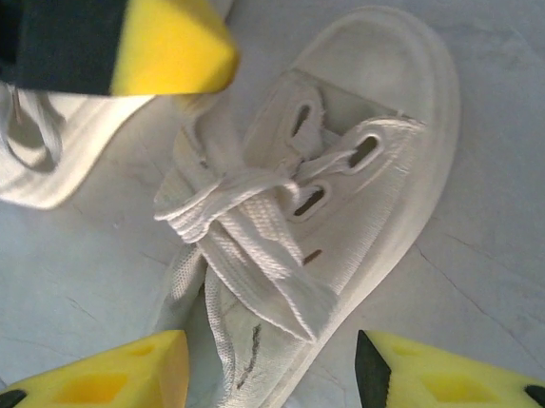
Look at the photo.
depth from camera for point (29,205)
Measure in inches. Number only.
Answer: 11.5
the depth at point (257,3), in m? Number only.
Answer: 0.257
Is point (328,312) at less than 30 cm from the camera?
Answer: yes
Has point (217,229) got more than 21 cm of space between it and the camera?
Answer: no
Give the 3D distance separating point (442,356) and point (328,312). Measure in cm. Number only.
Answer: 6.1
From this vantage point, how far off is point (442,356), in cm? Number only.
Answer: 7.5
